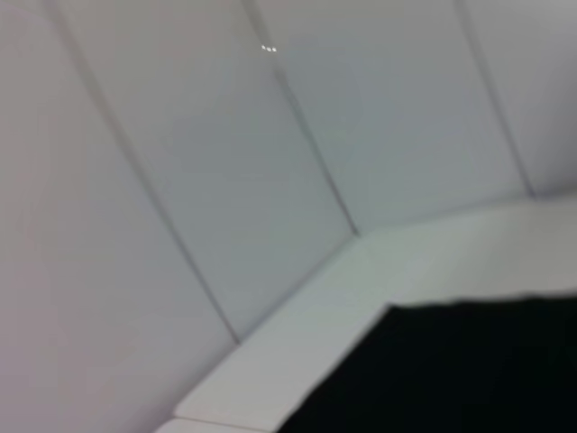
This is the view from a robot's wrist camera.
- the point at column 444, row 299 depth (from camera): 76.8cm
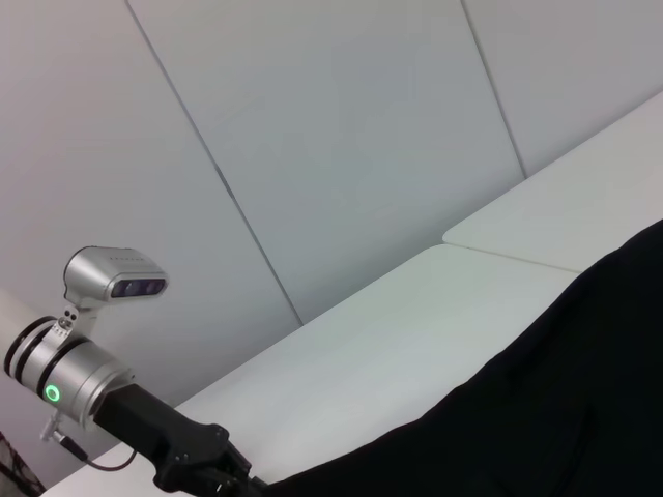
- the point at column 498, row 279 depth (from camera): 69.3cm
